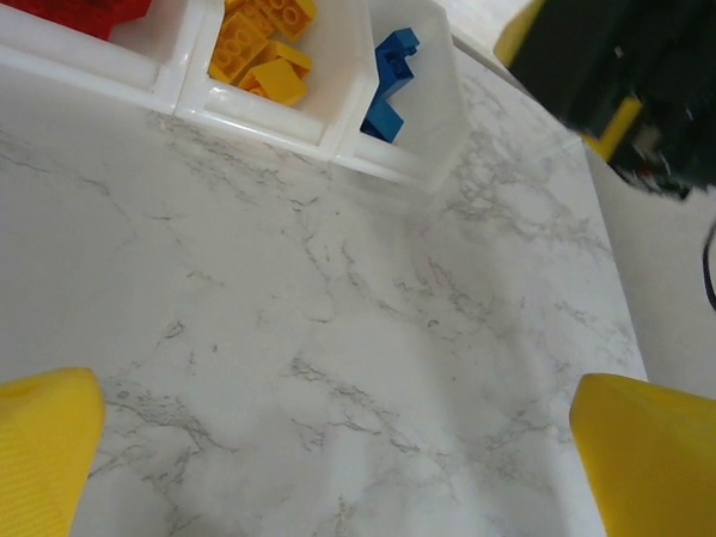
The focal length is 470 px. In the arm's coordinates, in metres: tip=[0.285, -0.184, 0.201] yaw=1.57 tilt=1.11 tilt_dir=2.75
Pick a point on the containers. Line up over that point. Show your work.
Containers: pixel (191, 72)
Spot straight below the gripper: (106, 439)
Offset right in the picture ~ -0.007 m (as if seen from straight overhead; perspective puts the point's pixel right of the landing spot)
Offset up in the picture ~ 0.204 m
Picture right, in the arm's axes = (cos(yaw), sin(yaw)) = (cos(1.57), sin(1.57)) = (0.001, 1.000)
Picture up, in the arm's axes = (-sin(yaw), cos(yaw)) = (-1.000, 0.001)
Move = offset right * picture right + offset up * picture up = -0.007 * (0.001, 1.000) + 0.204 * (-1.000, 0.001) = (-0.204, -0.007) m
Goal = tip + move = (0.285, -0.184) + (-0.204, -0.007) = (0.081, -0.191) m
Distance to move = sqrt((-0.204)**2 + (-0.007)**2) = 0.204 m
Lined up to begin with (within 0.02 m)? 0.204 >= 0.02, so no
